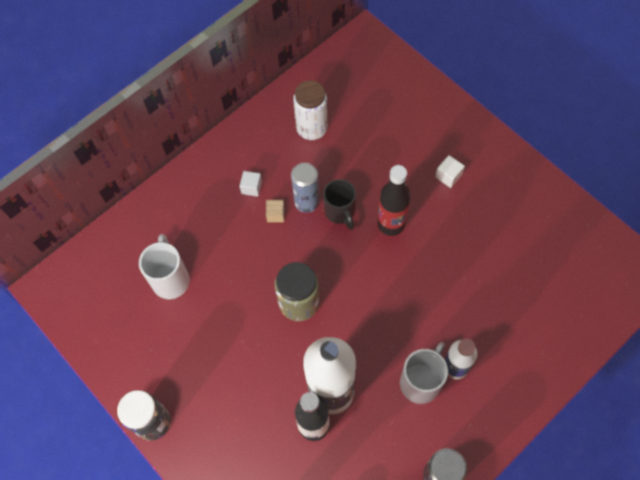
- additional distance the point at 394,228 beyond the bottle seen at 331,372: 1.1 ft
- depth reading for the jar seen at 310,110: 5.4 ft
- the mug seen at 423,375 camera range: 5.1 ft
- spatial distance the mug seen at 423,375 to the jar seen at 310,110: 2.0 ft
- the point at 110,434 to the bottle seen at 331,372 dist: 4.1 ft
